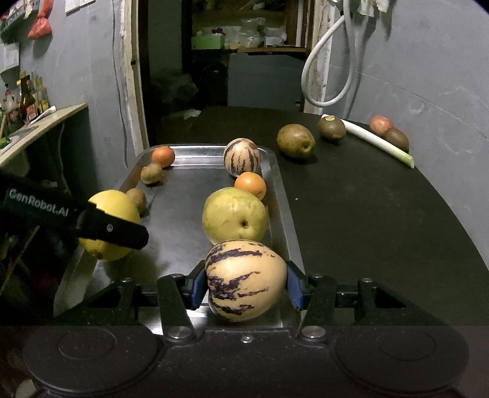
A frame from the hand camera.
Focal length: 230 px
Would pushing the red fruit at (380, 123) away from the striped pepino melon send it rightward in this image?
yes
Suppose someone rolled the striped pepino melon directly at the kiwi. Would it head toward the left or right of the photo?
right
Suppose a detector swapped the horizontal pixel positions of the red fruit at (380, 123) and the brown pear at (295, 140), with x growing rightward. Would the x-value it gives the brown pear at (295, 140) be too large or too small?
too large
In a camera coordinate system whose z axis points into the scene, would the red fruit at (380, 123) sit at a higher z than the striped pepino melon?
yes
Turn this picture through a half turn: is the kiwi then on the left or right of it?
left
In a depth visualization where nearer surfaces are drawn brighter, which would appear brighter, the striped pepino melon or the red fruit at (380, 123)?
the striped pepino melon
